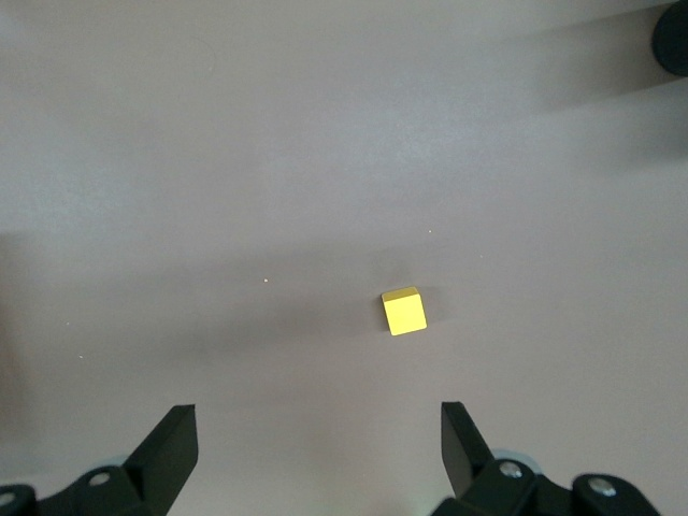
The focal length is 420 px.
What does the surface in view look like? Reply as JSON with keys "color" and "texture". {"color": "grey", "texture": "mostly smooth and plain"}
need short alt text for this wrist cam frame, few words Yellow block below robot gripper
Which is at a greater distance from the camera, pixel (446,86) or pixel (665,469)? pixel (665,469)
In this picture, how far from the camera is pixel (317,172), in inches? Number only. 22.7
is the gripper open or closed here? The gripper is open, with a wide gap between its two fingers.
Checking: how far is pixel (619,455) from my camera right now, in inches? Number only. 25.0
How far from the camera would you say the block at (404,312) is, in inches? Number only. 21.9
